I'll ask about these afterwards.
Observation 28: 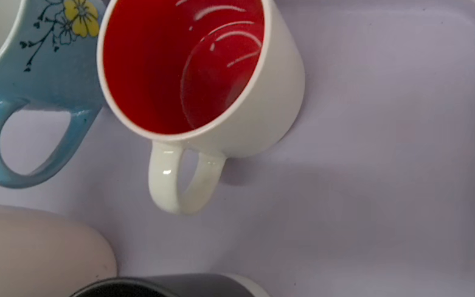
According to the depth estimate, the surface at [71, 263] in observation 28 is 0.222 metres from the camera.
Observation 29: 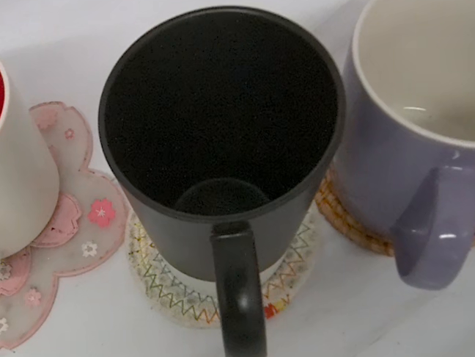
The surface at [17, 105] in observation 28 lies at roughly 0.212 metres from the camera.
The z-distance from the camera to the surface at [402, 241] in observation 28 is 0.210 metres.
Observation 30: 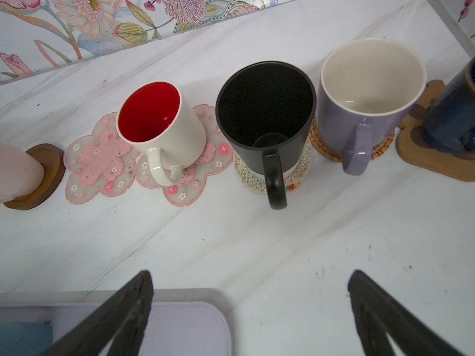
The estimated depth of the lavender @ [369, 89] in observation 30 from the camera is 0.224 metres.
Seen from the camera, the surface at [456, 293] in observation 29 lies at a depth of 0.264 metres.
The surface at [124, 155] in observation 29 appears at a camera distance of 0.198 metres.
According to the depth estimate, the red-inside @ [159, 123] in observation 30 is 0.285 metres from the camera.
